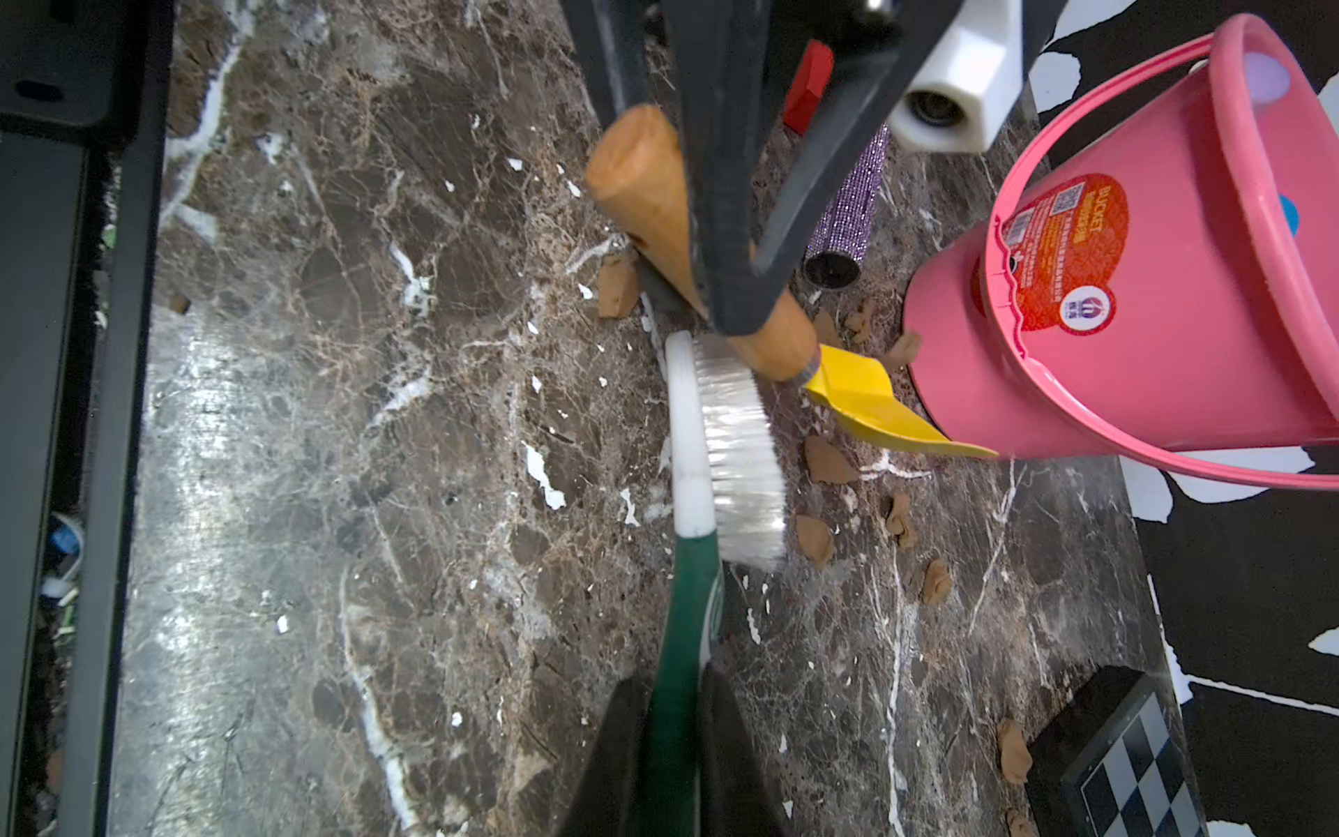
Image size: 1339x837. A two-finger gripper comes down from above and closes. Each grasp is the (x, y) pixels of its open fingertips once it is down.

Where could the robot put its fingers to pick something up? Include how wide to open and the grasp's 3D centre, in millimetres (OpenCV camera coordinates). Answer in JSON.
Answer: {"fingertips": [[885, 476], [907, 566]], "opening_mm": 56, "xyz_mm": [154, 56, 310]}

